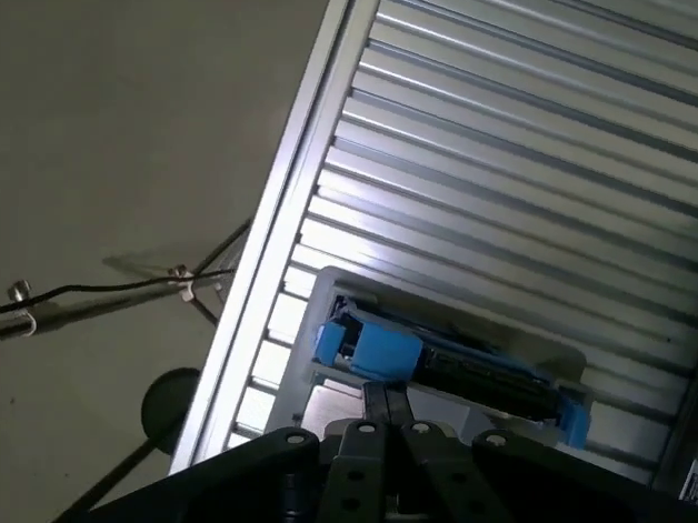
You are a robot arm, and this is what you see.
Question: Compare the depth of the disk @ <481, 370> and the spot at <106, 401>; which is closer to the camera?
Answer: disk @ <481, 370>

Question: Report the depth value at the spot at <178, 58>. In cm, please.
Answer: 115.7

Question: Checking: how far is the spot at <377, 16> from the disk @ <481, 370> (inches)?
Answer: 11.3

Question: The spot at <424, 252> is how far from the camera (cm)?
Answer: 34.1

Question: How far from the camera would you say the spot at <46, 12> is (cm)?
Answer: 120.0

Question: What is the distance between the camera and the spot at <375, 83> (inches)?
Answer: 13.5

